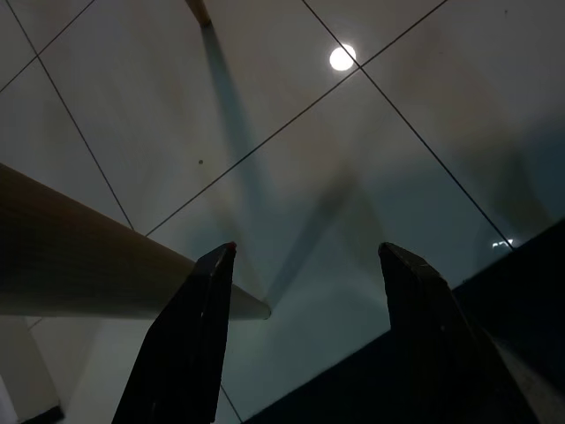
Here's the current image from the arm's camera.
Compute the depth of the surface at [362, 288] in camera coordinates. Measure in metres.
0.576 m
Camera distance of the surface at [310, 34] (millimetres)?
650 mm
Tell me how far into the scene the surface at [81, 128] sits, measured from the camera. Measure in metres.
0.782 m
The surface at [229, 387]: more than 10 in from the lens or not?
yes
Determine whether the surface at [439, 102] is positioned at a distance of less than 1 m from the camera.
yes
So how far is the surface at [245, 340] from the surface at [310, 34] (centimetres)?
56.5 cm
